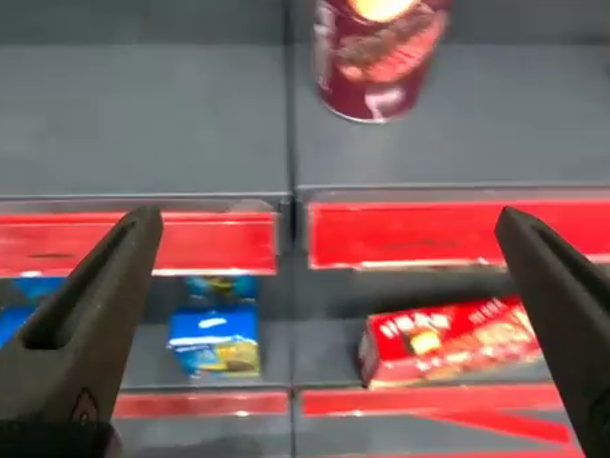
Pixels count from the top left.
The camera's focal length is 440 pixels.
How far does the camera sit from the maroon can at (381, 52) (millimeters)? It's 238 millimeters away.
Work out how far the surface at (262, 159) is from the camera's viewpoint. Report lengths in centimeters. It's about 26.1 centimeters away.
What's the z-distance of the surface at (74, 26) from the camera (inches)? It's roughly 13.1 inches from the lens.
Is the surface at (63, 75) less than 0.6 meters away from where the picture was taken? Yes
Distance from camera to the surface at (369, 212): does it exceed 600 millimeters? No
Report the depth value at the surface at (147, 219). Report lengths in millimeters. Maybe 110 millimeters.
